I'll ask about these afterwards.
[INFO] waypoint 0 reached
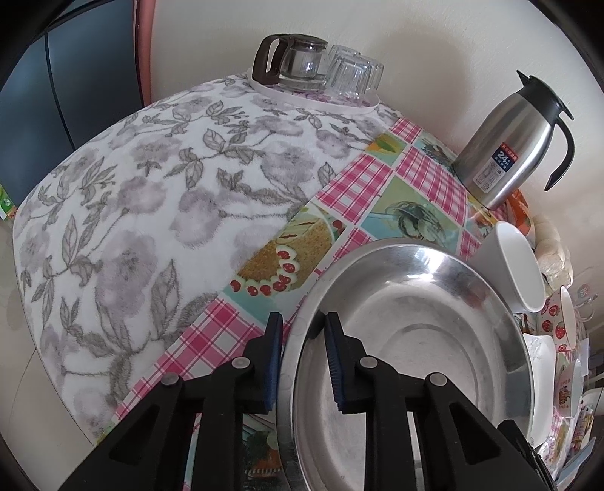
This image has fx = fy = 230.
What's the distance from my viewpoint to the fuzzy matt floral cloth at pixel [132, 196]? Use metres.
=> about 0.177 metres
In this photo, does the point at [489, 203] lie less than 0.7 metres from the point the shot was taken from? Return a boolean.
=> true
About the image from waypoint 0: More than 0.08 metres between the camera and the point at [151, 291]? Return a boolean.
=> true
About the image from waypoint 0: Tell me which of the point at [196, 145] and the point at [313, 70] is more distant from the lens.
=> the point at [313, 70]
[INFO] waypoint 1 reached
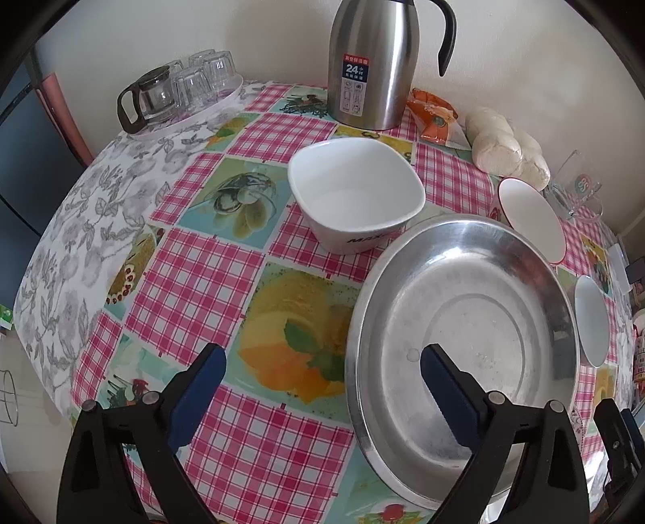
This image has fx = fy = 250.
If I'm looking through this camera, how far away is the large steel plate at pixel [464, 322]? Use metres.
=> about 0.174 metres
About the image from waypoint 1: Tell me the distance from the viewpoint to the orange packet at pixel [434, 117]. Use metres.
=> about 0.279 metres
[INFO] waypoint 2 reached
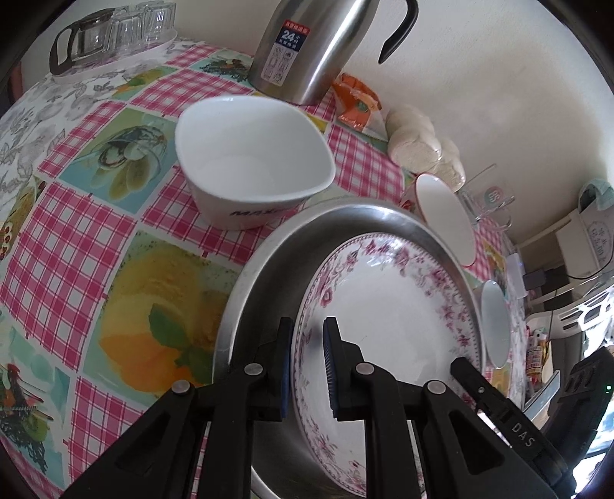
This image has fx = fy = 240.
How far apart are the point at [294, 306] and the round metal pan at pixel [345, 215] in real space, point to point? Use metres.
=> about 0.069 metres
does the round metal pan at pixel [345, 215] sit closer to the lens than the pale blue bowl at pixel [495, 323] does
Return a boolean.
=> true
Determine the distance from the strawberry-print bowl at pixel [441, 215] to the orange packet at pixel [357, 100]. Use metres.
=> about 0.198 metres
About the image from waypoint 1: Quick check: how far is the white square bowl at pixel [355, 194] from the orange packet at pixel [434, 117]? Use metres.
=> about 0.193 metres
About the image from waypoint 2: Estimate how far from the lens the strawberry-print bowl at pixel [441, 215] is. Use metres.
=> about 0.254 metres
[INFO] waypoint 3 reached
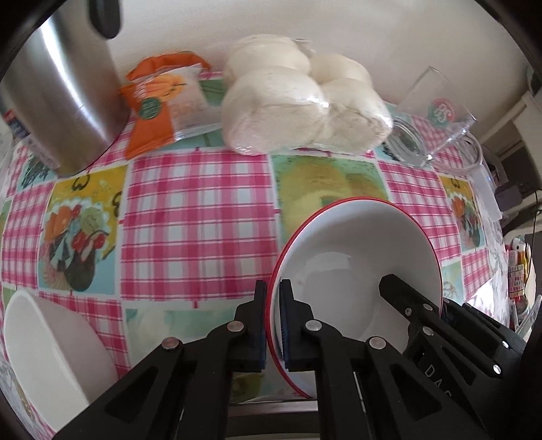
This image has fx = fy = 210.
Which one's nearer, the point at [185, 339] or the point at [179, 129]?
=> the point at [185, 339]
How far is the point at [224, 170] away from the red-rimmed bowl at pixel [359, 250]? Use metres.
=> about 0.121 metres
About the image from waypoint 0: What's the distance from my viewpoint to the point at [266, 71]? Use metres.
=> about 0.293 metres
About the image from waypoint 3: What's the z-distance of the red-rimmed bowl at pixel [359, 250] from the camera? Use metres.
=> about 0.141 metres
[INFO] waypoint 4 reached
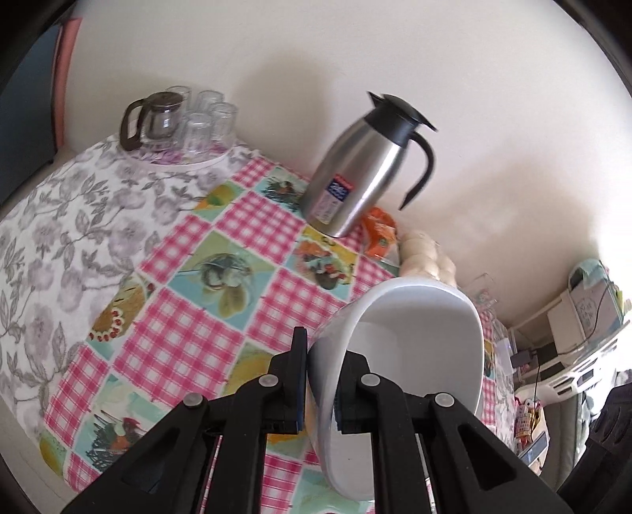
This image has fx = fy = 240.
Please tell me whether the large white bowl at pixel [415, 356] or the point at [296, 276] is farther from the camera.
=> the point at [296, 276]
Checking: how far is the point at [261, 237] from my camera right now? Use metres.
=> about 0.374 metres
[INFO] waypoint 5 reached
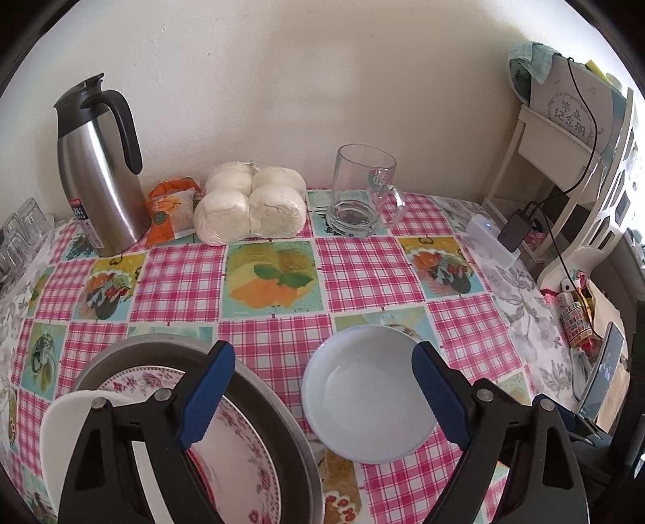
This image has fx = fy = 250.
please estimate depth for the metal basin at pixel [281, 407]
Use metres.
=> about 0.148 metres
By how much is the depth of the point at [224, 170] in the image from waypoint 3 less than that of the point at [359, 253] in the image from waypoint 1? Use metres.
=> 0.067 metres
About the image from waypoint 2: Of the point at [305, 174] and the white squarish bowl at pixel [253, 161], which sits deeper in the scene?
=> the white squarish bowl at pixel [253, 161]
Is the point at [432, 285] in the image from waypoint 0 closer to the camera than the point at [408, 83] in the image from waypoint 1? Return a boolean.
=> true
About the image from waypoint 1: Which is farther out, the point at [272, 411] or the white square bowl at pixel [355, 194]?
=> the white square bowl at pixel [355, 194]
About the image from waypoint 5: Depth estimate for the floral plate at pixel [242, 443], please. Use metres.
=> about 0.142 metres
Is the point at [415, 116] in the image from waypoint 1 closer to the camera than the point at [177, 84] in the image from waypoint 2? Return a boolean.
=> false
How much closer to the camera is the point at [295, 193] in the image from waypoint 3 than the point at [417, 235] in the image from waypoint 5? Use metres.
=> 0.209 metres
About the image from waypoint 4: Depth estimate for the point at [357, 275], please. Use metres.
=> about 0.429 metres
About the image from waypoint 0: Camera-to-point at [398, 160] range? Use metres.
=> about 0.284 metres
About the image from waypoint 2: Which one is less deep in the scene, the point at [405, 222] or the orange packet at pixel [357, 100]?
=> the point at [405, 222]
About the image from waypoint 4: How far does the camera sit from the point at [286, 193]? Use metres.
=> about 0.469 metres
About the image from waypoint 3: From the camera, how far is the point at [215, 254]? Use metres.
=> about 0.142 metres
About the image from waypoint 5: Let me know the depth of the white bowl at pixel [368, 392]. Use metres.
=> about 0.194 metres
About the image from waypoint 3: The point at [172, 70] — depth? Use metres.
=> about 0.136 metres
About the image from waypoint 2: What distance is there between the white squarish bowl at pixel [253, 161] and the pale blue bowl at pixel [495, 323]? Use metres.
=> about 0.362 metres
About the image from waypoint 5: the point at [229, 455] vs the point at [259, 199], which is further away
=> the point at [259, 199]
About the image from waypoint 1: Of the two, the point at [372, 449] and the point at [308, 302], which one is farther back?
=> the point at [308, 302]
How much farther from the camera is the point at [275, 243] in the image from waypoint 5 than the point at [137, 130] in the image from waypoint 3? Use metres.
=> 0.201 metres
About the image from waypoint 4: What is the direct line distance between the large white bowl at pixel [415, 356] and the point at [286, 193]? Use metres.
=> about 0.405 metres
